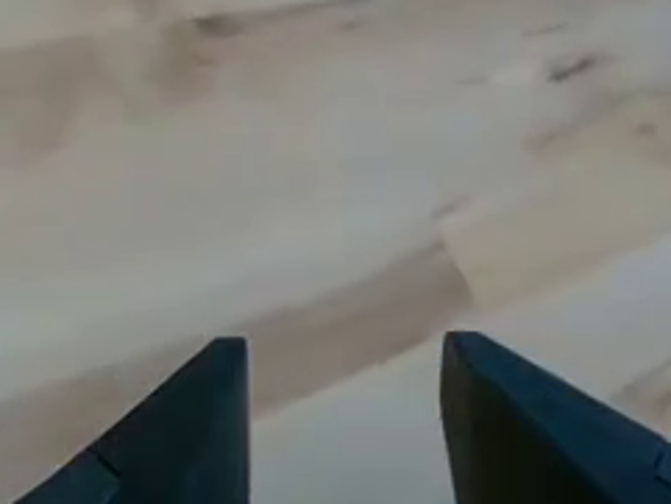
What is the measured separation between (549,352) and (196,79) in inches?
6.17

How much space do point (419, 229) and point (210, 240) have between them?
0.266 ft

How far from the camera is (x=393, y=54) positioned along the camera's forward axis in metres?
0.349

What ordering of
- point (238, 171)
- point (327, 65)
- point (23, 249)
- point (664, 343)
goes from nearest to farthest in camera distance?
point (23, 249) → point (238, 171) → point (327, 65) → point (664, 343)

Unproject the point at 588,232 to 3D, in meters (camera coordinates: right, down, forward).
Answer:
(0.099, -0.008, 0.365)

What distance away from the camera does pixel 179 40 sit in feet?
0.984

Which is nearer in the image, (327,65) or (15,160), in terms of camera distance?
(15,160)

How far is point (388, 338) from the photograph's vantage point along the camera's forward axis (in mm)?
295

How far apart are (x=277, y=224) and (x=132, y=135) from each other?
54 mm

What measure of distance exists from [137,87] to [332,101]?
0.242 ft

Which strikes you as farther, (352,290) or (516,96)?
(516,96)

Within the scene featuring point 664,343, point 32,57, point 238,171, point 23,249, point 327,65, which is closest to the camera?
point 23,249

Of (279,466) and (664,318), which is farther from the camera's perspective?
(664,318)

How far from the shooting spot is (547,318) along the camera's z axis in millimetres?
334

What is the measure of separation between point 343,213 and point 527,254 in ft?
0.258

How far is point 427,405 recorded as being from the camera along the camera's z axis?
11.52 inches

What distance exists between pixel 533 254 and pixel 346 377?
0.330ft

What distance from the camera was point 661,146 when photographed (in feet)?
1.347

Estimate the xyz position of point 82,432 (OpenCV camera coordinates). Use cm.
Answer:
(-6.7, 4.7, 23.4)

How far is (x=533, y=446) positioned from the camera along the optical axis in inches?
3.13

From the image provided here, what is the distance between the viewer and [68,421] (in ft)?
0.764

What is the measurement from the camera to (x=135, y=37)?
0.291 m

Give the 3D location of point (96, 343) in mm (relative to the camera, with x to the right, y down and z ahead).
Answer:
(-66, 25, 244)
